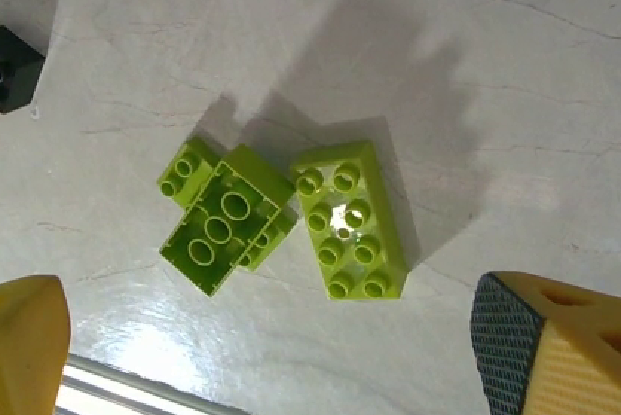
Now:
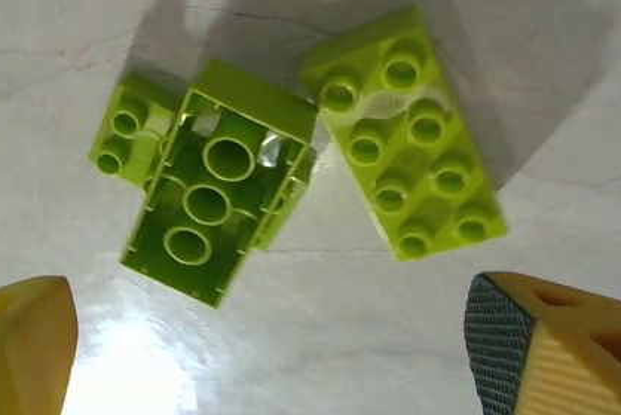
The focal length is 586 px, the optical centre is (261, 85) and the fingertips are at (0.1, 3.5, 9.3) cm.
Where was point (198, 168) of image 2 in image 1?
[217, 206]
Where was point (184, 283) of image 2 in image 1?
[195, 276]
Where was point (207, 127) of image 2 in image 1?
[228, 183]
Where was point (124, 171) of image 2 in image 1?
[176, 196]
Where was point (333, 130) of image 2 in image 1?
[302, 204]
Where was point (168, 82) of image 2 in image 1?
[216, 148]
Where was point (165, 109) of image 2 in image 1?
[209, 165]
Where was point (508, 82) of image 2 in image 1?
[422, 202]
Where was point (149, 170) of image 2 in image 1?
[190, 200]
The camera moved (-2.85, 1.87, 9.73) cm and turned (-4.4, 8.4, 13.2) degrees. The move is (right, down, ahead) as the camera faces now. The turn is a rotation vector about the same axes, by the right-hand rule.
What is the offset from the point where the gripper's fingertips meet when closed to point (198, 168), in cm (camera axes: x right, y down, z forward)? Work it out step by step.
Same point in image 1: (217, 206)
Lens distortion: small
Corrected for the turn = (217, 206) rotated by (4.4, -8.4, -13.2) degrees = (155, 179)
Parallax in x = 155 - 198 = -43 px
Pixels from centre = 155 - 261 = -106 px
Depth = (focal length * move right - pixels from centre * move ahead) / parallax = (586 * (-2.85) - (-106) * 9.73) / (-43) = (-1670.1 - (-1031.38)) / (-43) = -638.72 / (-43) = 14.9 cm
Right of the camera = (x - centre x) * depth / focal length = (198 - 261) * 14.9 / 586 = -1.6 cm
Down from the camera = (y - centre y) * depth / focal length = (168 - 85) * 14.9 / 586 = 2.1 cm
From the fingertips = (right, down, depth) - fingertips = (-1.6, 2.1, 14.9) - (0.1, 3.5, 9.3) = (-1.7, -1.4, 5.6) cm
Would closing now pinch that exact spot? no
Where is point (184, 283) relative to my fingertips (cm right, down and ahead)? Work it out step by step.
Same point in image 1: (195, 276)
Lens distortion: small
Corrected for the turn = (195, 276) rotated by (4.4, -8.4, -13.2) degrees = (150, 251)
Parallax in x = 150 - 184 = -34 px
Pixels from centre = 150 - 261 = -111 px
Depth = (focal length * move right - pixels from centre * move ahead) / parallax = (586 * (-2.85) - (-111) * 9.73) / (-34) = (-1670.1 - (-1080.03)) / (-34) = -590.07 / (-34) = 17.4 cm
Right of the camera = (x - centre x) * depth / focal length = (184 - 261) * 17.4 / 586 = -2.3 cm
Down from the camera = (y - centre y) * depth / focal length = (283 - 85) * 17.4 / 586 = 5.9 cm
From the fingertips = (right, down, depth) - fingertips = (-2.3, 5.9, 17.4) - (0.1, 3.5, 9.3) = (-2.4, 2.4, 8.1) cm
Would closing now pinch that exact spot? no
